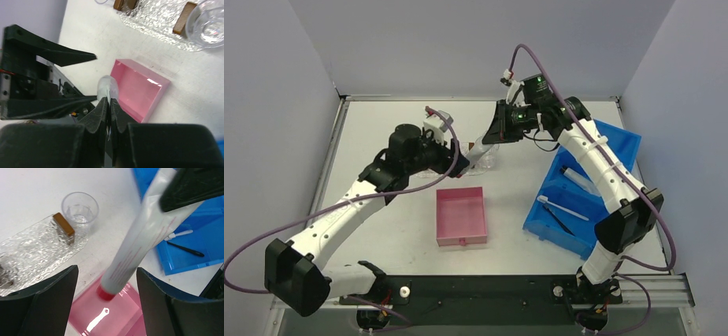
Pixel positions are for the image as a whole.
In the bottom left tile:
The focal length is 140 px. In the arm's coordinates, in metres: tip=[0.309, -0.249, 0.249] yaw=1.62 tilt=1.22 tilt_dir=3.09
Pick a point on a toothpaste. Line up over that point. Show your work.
Toothpaste: pixel (133, 252)
Going straight down, the gripper lands at: (103, 272)
Gap right in the picture ~ 0.023 m
Gap up in the picture ~ 0.015 m
Picture right, in the arm's axes = (cos(yaw), sin(yaw)) = (cos(1.62), sin(1.62)) = (-0.049, 0.999)
Picture up, in the arm's axes = (-sin(yaw), cos(yaw)) = (-0.999, -0.049)
Move = gap right * picture right + gap up * picture up = 0.023 * (-0.049, 0.999) + 0.015 * (-0.999, -0.049) = (-0.016, 0.022) m
Goal = tip + move = (0.309, -0.249) + (-0.016, 0.022) = (0.293, -0.227) m
Length of the move = sqrt((-0.016)**2 + 0.022**2) = 0.027 m
Lined up before moving (within 0.02 m)? 0.027 >= 0.02, so no
